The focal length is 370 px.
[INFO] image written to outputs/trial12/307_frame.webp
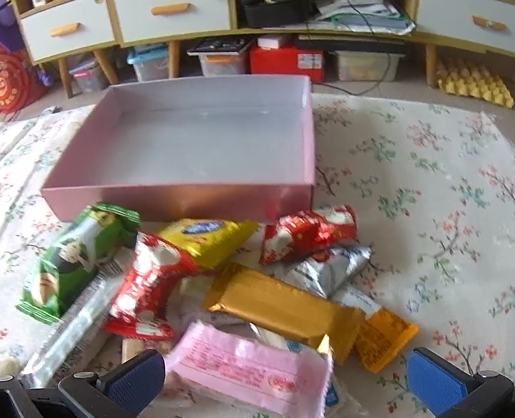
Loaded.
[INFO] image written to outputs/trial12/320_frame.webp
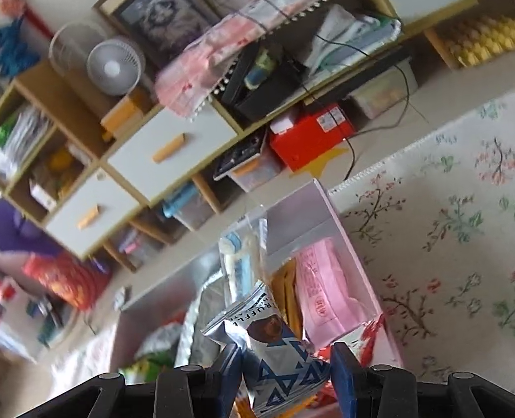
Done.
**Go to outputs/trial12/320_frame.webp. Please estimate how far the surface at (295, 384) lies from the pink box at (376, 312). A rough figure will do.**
97 millimetres

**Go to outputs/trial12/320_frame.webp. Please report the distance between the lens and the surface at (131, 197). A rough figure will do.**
1157 millimetres

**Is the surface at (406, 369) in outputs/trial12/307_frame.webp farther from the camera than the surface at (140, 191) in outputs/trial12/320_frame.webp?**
no

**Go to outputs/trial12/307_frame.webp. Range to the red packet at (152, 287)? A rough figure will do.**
237 millimetres

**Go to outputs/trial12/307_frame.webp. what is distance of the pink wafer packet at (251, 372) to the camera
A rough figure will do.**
191 millimetres

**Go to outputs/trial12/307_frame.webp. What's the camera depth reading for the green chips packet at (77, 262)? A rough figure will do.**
256 millimetres

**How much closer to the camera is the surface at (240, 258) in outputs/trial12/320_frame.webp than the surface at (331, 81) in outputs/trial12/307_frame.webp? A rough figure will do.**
862 millimetres

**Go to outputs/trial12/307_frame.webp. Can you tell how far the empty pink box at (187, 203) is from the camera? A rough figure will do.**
308 millimetres

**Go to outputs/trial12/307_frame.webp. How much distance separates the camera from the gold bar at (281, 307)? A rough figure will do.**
230 millimetres

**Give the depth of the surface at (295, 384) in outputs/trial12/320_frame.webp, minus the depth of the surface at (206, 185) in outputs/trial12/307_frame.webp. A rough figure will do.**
-183 millimetres

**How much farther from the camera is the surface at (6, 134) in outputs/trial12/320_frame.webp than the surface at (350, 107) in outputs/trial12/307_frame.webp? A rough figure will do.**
538 millimetres

